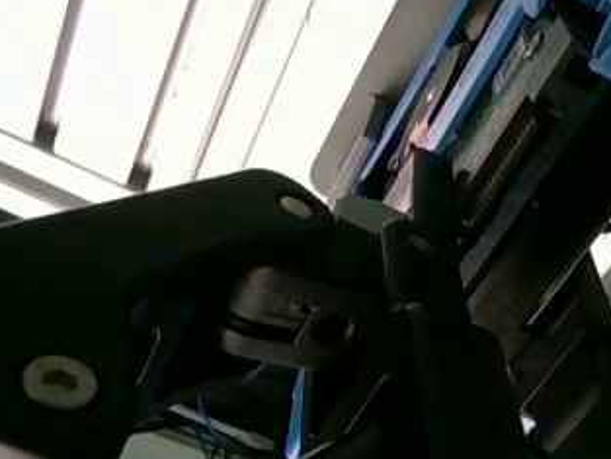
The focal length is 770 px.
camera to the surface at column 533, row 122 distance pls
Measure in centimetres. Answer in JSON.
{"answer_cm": 12.4}
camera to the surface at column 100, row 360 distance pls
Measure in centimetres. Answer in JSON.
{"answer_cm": 7.7}
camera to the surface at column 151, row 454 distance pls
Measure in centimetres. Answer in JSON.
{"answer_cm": 137.2}
